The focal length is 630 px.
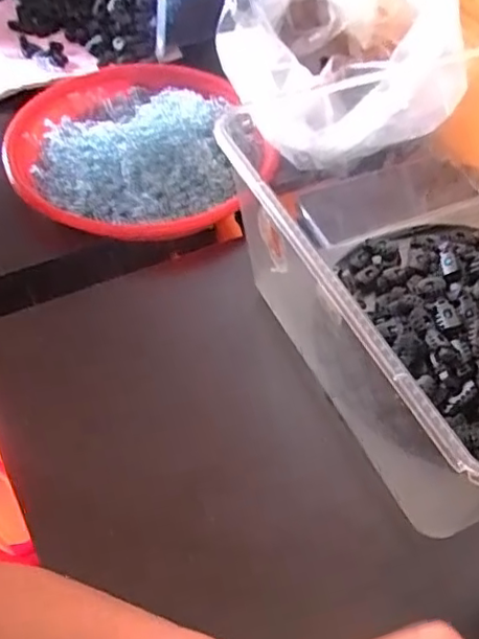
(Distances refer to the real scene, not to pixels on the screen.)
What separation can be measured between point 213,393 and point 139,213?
0.610 feet

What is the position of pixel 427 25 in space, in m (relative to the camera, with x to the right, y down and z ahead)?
(0.144, -0.220, 0.504)

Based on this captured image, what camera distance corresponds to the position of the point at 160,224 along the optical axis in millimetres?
545

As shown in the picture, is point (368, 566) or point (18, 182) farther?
point (18, 182)

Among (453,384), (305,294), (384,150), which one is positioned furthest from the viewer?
(384,150)

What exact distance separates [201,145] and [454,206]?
0.758 ft

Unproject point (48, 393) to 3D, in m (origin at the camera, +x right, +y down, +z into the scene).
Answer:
(-0.133, 0.054, 0.450)

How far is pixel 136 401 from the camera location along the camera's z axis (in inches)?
17.83

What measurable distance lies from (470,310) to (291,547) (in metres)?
0.21

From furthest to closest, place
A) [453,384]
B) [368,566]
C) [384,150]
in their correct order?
1. [384,150]
2. [453,384]
3. [368,566]

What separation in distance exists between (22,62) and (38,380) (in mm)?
456

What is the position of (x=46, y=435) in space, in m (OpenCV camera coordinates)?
(-0.130, 0.080, 0.429)

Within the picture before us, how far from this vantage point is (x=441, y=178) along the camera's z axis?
556 mm

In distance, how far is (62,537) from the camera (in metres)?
0.39

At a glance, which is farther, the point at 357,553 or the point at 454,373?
the point at 454,373

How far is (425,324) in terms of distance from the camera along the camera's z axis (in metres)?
0.45

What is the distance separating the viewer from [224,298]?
510 mm

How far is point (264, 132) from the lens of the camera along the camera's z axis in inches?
25.22

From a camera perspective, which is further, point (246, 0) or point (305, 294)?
point (246, 0)

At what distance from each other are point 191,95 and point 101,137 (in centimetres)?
11.8

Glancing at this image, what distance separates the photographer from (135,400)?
0.45 meters

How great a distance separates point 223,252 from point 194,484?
22.2cm

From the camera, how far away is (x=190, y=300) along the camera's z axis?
1.684 ft
